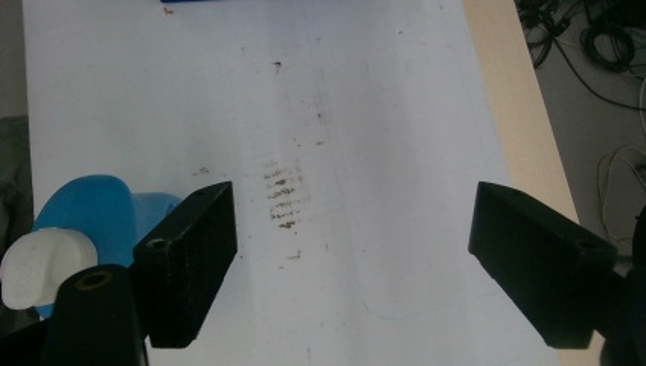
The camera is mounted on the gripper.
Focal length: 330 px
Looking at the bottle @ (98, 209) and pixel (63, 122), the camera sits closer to the bottle @ (98, 209).
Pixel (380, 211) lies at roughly 36.0 cm from the camera.
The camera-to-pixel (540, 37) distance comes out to 122.9 cm.
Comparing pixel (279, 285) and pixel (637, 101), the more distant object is pixel (637, 101).
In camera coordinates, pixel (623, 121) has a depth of 120.3 cm.
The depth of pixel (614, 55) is 124.9 cm.
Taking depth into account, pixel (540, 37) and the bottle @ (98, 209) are 152.0 cm apart.
